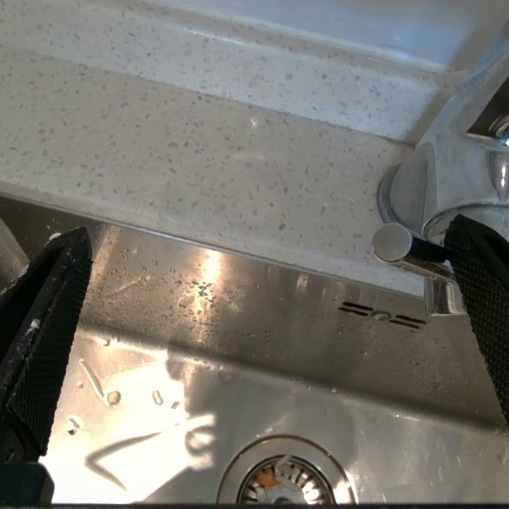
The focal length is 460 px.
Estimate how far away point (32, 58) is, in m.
0.308
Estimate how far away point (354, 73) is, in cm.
27.3
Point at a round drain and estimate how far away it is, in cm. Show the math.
Position in the image: (282, 472)
Edge pixels: (227, 470), (342, 470)
Apparent span = 342 - 227 = 115 px
Actual span: about 9.5 cm
Depth = focal length * actual span / apparent span = 460 * 9.5 / 115 = 38.0 cm
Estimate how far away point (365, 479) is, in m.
0.380
